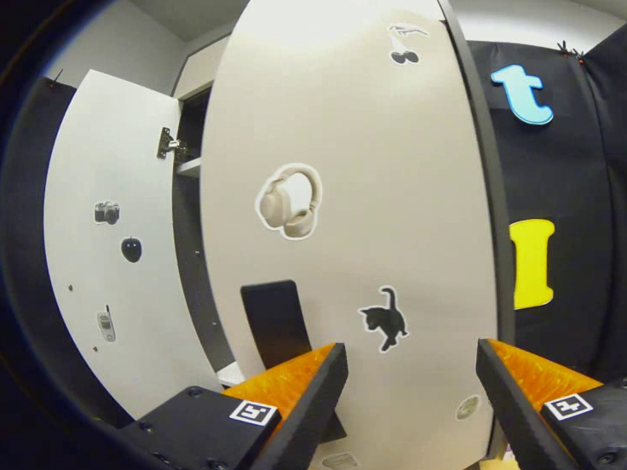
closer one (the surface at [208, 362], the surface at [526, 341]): the surface at [208, 362]
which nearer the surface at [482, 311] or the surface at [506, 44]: the surface at [482, 311]
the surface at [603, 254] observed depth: 476 millimeters
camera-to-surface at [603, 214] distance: 472 millimeters
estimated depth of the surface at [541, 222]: 552 millimeters
